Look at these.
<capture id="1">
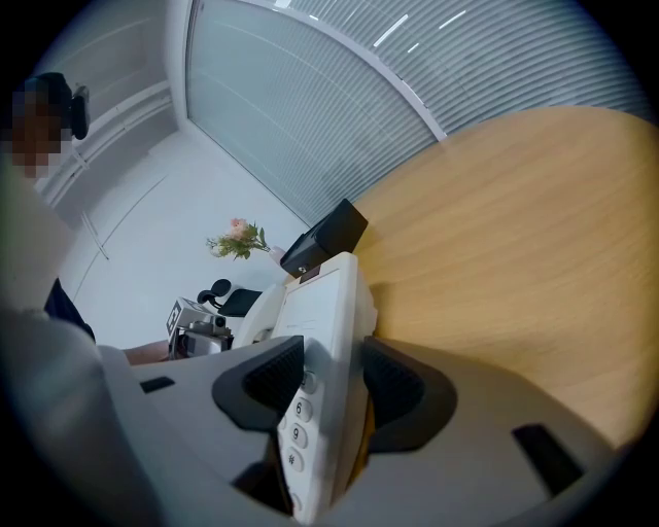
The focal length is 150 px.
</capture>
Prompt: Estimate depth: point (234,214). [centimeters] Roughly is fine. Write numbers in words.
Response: one hundred fourteen centimetres

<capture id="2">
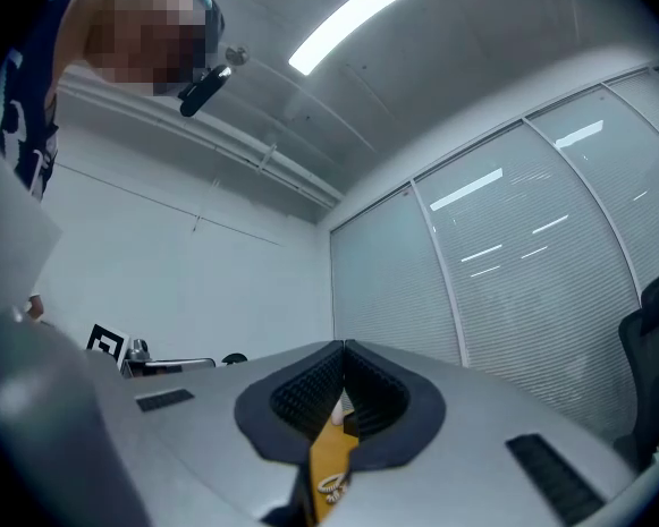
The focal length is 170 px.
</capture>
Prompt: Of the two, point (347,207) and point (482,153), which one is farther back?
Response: point (347,207)

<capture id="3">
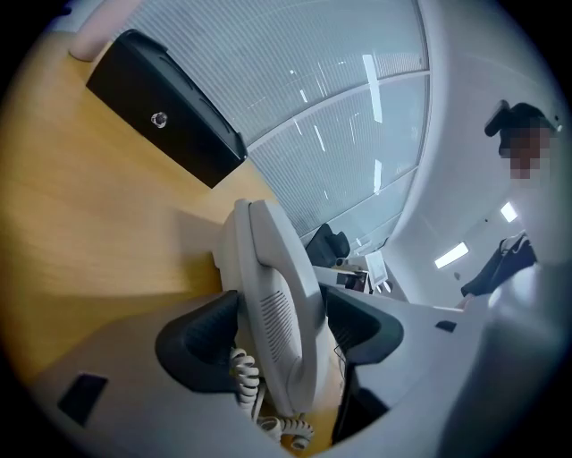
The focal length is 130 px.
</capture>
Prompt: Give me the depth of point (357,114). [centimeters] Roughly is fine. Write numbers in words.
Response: sixty-six centimetres

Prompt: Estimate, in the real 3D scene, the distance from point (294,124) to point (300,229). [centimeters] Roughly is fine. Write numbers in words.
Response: ninety-eight centimetres

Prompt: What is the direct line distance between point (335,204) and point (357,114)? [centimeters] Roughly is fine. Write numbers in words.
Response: eighty centimetres

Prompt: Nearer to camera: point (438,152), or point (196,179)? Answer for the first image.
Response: point (438,152)

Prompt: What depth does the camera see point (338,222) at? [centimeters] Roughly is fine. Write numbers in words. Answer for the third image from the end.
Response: thirty centimetres

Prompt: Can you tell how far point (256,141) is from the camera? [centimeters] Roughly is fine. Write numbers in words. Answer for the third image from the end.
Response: eighty-two centimetres

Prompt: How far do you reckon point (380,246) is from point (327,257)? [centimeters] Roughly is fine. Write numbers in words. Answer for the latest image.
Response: three hundred twenty-six centimetres

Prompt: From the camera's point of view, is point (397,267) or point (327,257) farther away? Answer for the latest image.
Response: point (397,267)

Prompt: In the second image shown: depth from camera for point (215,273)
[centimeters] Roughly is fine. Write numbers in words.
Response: one hundred thirty-four centimetres

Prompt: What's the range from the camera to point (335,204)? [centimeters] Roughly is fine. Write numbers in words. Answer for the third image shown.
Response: one hundred twenty-eight centimetres

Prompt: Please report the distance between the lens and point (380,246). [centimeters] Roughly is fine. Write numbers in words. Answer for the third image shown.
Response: three hundred forty centimetres

